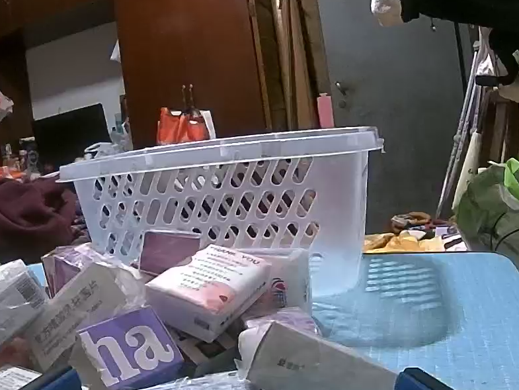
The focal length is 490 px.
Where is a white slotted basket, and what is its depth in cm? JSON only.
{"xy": [287, 189], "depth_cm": 37.1}
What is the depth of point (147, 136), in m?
2.678
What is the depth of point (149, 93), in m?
2.605
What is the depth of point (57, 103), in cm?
329.3
